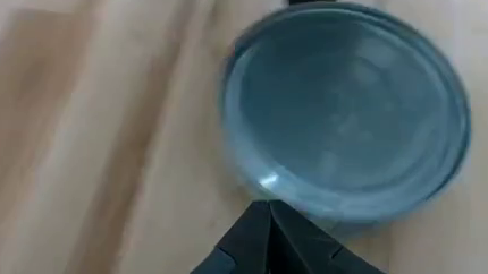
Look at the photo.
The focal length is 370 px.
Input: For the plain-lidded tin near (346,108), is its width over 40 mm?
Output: Yes.
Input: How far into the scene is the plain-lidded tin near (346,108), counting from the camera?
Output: Depth: 5.1 in.
